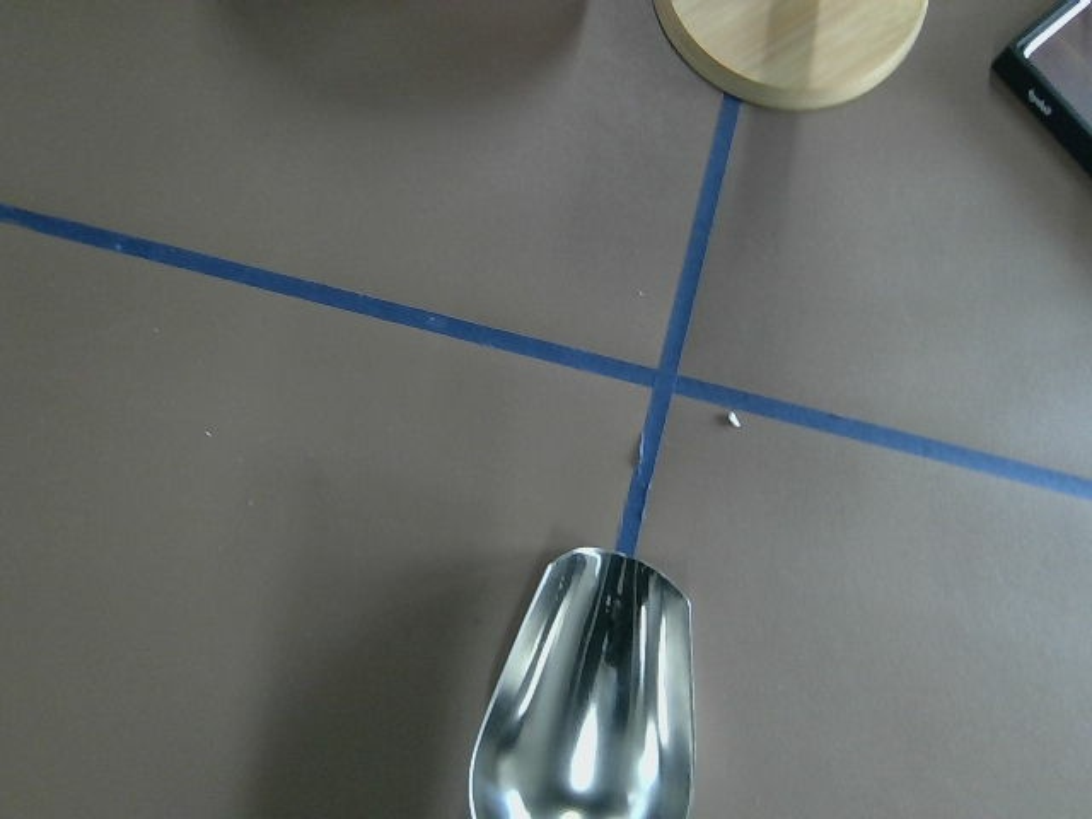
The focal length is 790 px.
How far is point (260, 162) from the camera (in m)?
0.409
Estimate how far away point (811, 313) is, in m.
0.407
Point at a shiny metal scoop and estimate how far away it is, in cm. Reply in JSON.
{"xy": [586, 737], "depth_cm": 35.8}
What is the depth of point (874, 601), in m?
0.390
